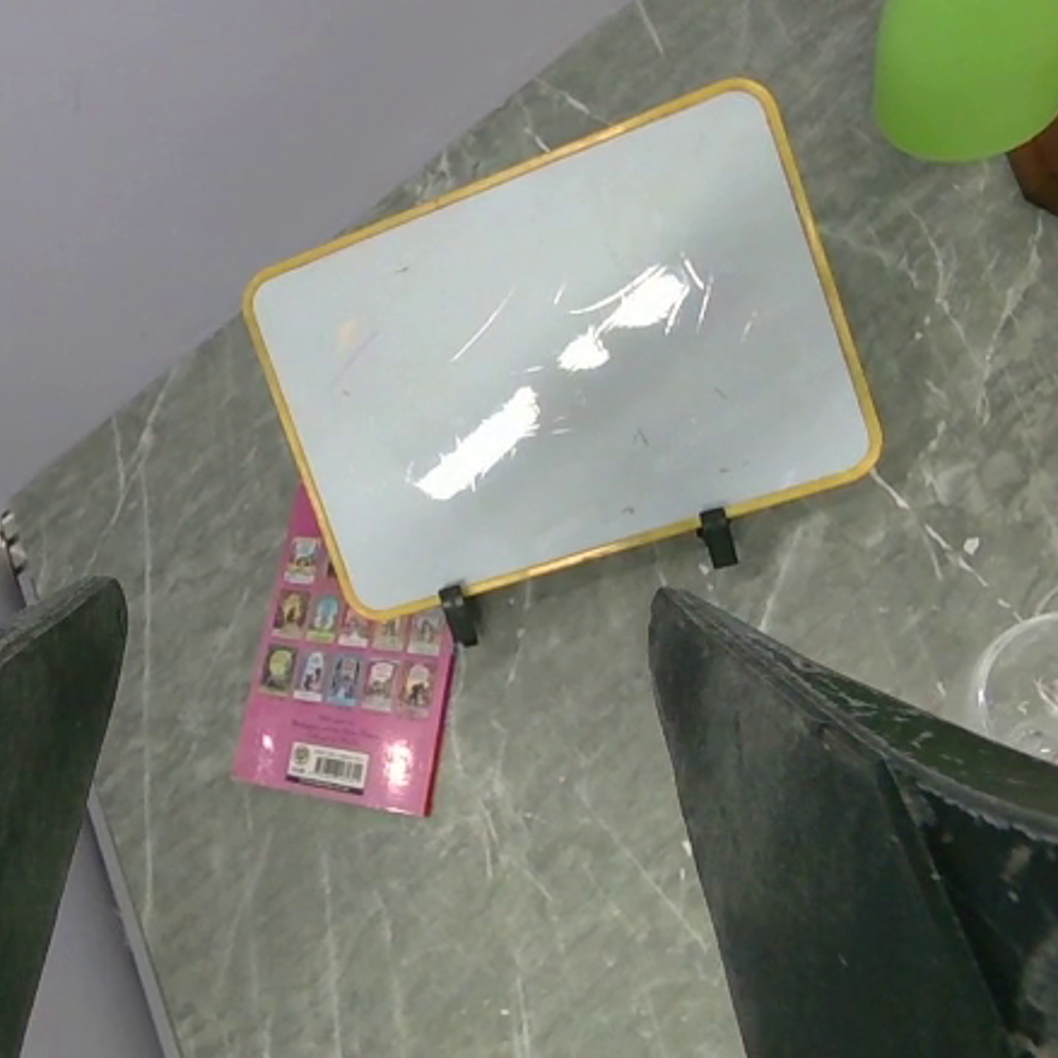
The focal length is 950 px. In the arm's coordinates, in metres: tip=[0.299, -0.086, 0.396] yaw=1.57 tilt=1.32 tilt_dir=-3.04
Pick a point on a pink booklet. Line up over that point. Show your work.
Pink booklet: at (350, 690)
Where the gripper would land: (717, 820)
Gap right in the picture ≈ -0.202 m
Gap up in the picture ≈ 0.082 m
Picture right, in the arm's axes = (cos(yaw), sin(yaw)) = (cos(1.57), sin(1.57)) = (0.001, 1.000)
Picture up, in the arm's axes = (-sin(yaw), cos(yaw)) = (-1.000, 0.001)
Move = gap right * picture right + gap up * picture up = -0.202 * (0.001, 1.000) + 0.082 * (-1.000, 0.001) = (-0.082, -0.202) m
Goal = tip + move = (0.299, -0.086) + (-0.082, -0.202) = (0.217, -0.288) m
Length of the move = sqrt((-0.082)^2 + (-0.202)^2) = 0.218 m
Lined up already (within 0.02 m)? 0.218 >= 0.02, so no
